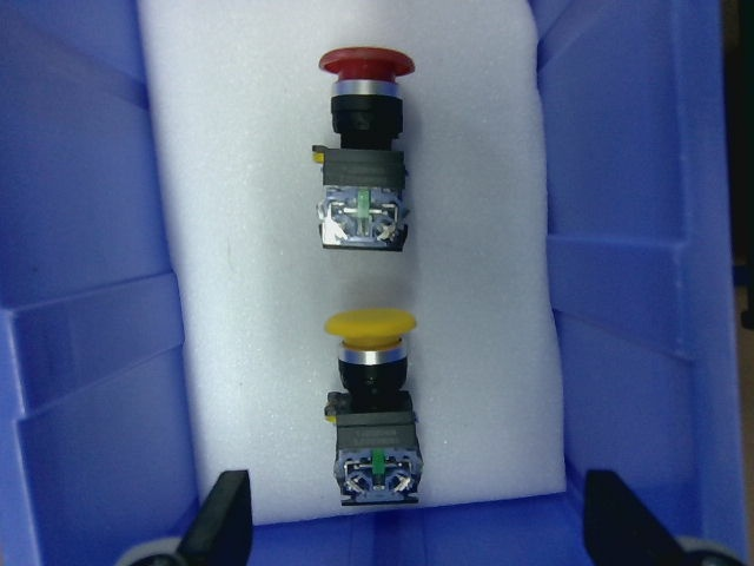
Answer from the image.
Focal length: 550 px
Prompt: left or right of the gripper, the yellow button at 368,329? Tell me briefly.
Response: Left, as far as I can tell.

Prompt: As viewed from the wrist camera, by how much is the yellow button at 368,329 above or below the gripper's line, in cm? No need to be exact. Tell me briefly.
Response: Target offset 3 centimeters up.

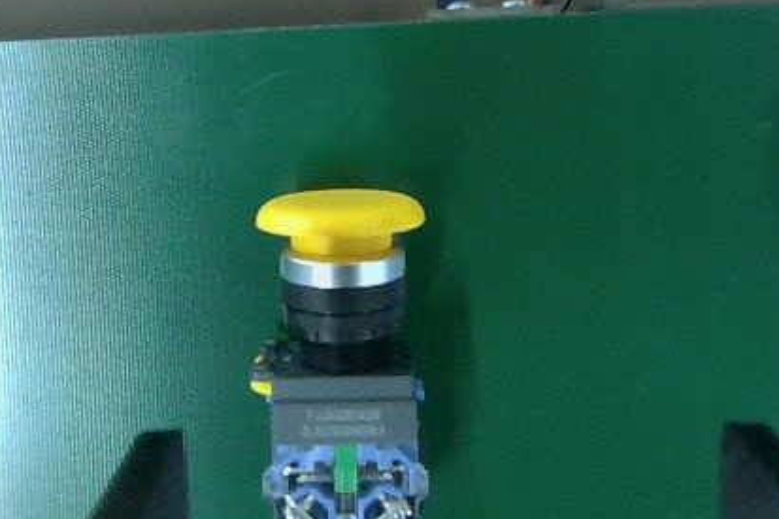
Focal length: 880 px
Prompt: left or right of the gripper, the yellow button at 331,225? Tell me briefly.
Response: Left, as far as I can tell.

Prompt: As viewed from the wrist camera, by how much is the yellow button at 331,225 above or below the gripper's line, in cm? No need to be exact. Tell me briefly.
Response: Target offset 3 centimeters up.

